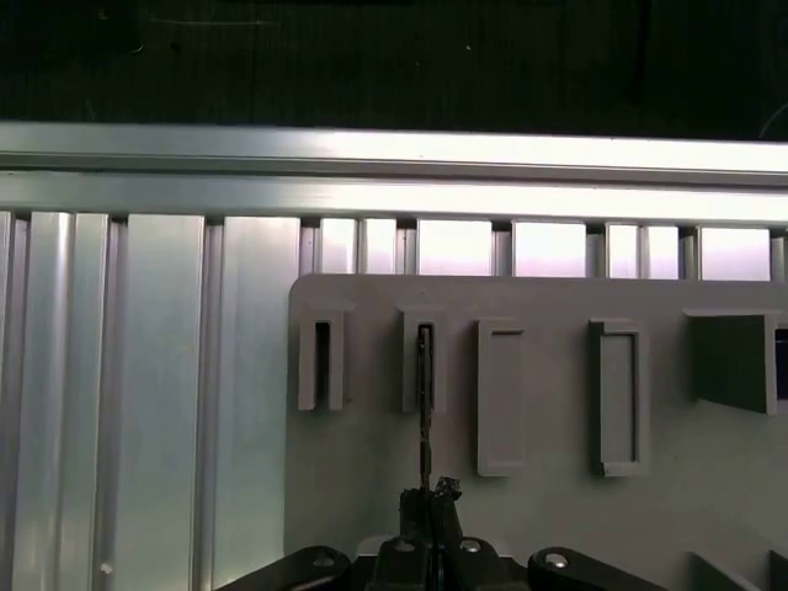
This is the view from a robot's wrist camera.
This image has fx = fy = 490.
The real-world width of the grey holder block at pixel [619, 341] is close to 0.020 m.
